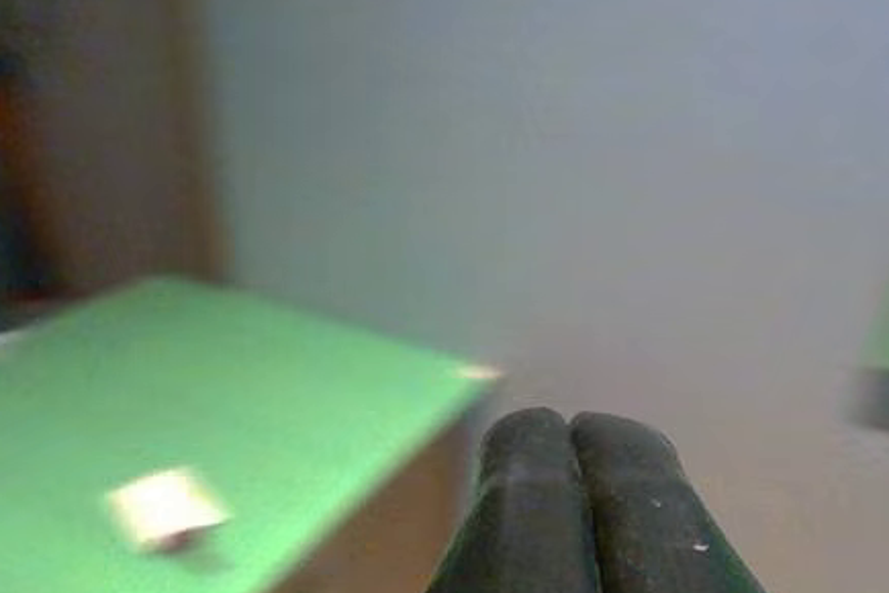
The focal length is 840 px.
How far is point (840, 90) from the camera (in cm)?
56.3
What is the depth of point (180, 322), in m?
0.838
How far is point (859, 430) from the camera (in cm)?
66.6
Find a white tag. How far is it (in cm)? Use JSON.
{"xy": [162, 510], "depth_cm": 58.5}
